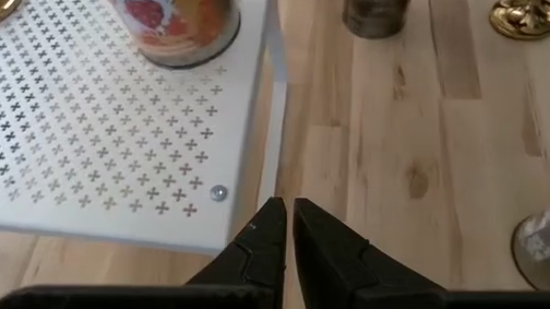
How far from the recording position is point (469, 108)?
0.38 metres

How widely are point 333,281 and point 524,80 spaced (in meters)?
0.42

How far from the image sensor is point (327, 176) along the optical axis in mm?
358

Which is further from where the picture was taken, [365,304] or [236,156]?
[236,156]

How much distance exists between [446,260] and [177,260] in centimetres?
24.3

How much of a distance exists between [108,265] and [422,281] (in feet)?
1.13

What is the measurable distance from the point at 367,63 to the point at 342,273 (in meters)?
0.39

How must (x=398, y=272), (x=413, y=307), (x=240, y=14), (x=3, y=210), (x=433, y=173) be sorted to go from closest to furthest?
(x=413, y=307) < (x=398, y=272) < (x=3, y=210) < (x=240, y=14) < (x=433, y=173)

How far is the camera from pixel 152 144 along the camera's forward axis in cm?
21.1

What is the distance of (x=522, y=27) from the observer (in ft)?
1.34

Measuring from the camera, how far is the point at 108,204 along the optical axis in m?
0.20

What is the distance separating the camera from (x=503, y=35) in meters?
0.42

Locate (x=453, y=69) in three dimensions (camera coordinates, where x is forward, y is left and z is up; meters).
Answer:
(0.403, -0.198, 0.095)

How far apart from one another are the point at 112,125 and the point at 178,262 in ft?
0.54

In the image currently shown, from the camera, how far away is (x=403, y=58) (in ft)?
1.37

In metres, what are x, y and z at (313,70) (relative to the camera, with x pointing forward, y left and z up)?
(0.422, -0.045, 0.099)

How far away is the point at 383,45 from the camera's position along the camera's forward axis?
42.9 centimetres

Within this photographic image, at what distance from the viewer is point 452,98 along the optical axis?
0.39 metres

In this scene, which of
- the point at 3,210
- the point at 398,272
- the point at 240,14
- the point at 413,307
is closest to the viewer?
the point at 413,307

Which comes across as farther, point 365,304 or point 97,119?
point 97,119

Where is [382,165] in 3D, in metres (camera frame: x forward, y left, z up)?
(0.358, -0.106, -0.011)

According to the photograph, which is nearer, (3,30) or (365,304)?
(365,304)

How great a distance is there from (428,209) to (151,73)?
26.7cm
